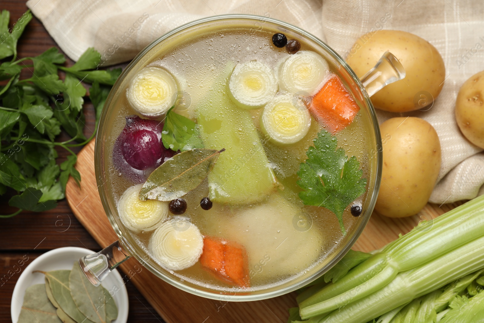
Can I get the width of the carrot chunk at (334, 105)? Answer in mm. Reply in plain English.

Measured across, the carrot chunk at (334, 105) comes to 30 mm.

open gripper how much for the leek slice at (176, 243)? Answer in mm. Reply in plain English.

A grasp on the leek slice at (176, 243) requires a jaw opening of about 33 mm.

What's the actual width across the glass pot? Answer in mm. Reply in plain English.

Width-wise, the glass pot comes in at 241 mm.

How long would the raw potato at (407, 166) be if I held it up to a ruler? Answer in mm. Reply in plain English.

Tip to tip, the raw potato at (407, 166) measures about 71 mm.

